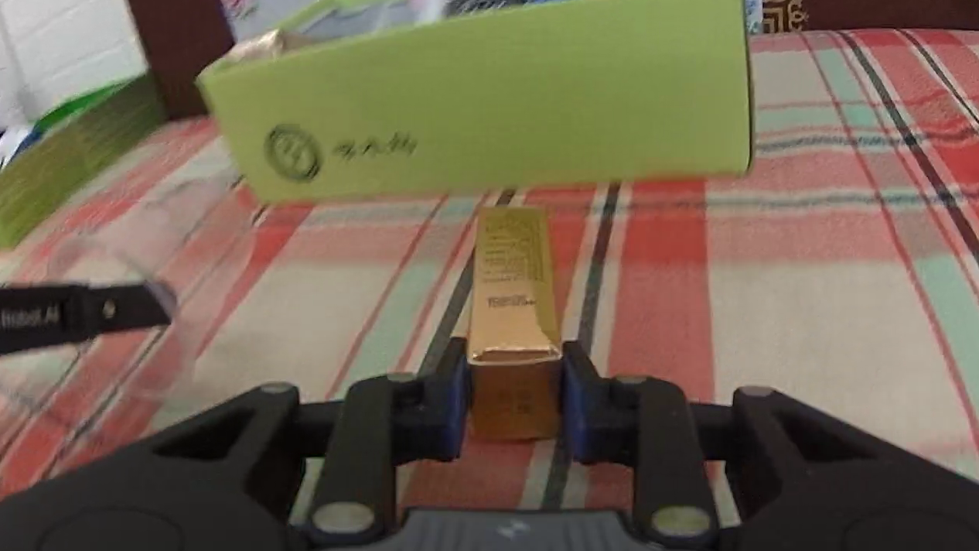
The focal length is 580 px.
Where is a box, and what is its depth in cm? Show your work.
Pixel: (512, 334)
Edges: (470, 323), (557, 323)
Span in pixels = 557 - 470 = 87 px
Real span ~ 2.1 cm
Depth = focal length * real span / span in pixels = 580 * 2.1 / 87 = 14.0 cm
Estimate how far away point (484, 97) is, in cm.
24.8
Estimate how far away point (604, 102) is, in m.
0.237
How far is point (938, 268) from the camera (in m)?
0.168
